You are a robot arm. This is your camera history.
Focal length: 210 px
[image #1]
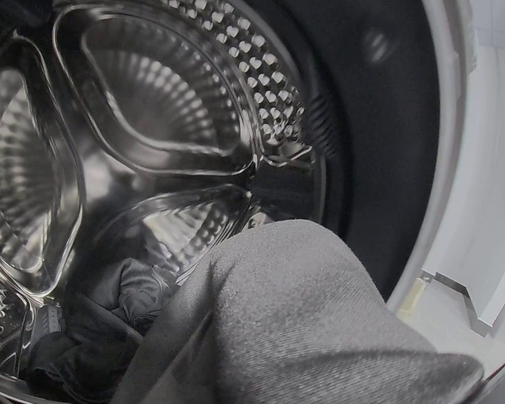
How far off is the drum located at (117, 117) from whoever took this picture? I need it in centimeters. Approximately 21.4 centimeters
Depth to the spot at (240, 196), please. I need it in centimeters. Approximately 39.6 centimeters
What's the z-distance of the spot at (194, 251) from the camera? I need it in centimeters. Approximately 37.1 centimeters
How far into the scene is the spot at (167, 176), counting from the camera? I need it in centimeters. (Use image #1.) Approximately 28.0 centimeters
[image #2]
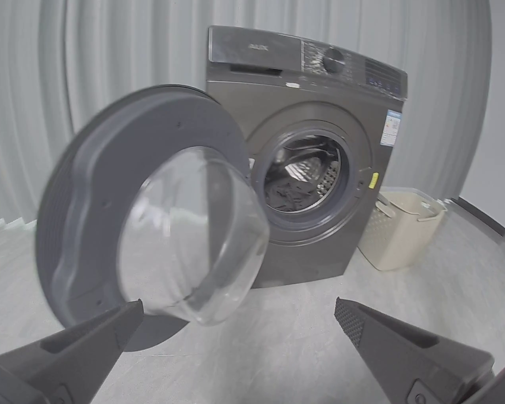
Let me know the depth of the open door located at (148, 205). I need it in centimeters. Approximately 21.1 centimeters
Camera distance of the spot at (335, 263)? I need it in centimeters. Approximately 80.6 centimeters
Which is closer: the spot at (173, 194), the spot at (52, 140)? The spot at (173, 194)
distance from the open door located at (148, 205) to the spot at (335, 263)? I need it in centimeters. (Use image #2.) Approximately 79.2 centimeters
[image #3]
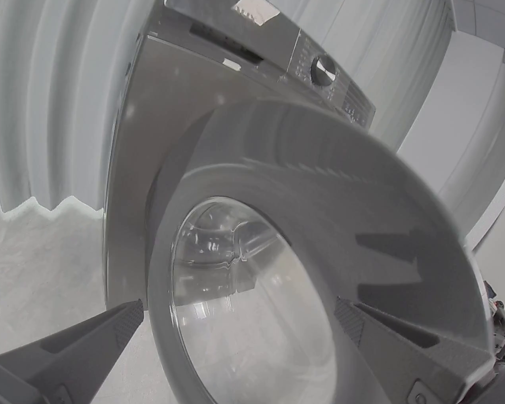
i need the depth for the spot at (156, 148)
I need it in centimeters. Approximately 28.8 centimeters
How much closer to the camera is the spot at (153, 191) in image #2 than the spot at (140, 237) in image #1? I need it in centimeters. 7.1 centimeters
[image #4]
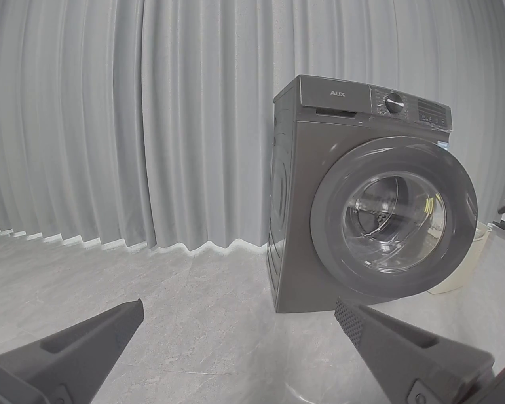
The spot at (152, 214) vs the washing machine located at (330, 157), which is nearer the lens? The washing machine located at (330, 157)
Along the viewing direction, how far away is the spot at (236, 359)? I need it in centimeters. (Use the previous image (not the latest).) Approximately 58.0 centimeters
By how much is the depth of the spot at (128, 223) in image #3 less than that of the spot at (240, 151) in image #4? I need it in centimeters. 71.4 centimeters
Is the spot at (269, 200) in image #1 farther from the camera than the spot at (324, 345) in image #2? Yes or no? No
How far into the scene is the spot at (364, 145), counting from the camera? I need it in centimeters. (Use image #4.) Approximately 55.0 centimeters
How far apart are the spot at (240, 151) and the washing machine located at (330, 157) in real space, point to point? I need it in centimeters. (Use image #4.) Approximately 58.8 centimeters
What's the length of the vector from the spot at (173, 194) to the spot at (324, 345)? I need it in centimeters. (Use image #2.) Approximately 70.4 centimeters
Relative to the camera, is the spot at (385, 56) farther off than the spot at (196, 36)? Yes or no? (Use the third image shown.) Yes
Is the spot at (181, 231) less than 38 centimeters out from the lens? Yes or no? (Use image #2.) Yes
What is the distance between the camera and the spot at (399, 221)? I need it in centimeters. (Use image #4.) Approximately 66.8 centimeters
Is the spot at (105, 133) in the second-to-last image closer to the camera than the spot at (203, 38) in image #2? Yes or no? Yes
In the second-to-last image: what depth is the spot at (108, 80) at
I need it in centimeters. Approximately 51.6 centimeters
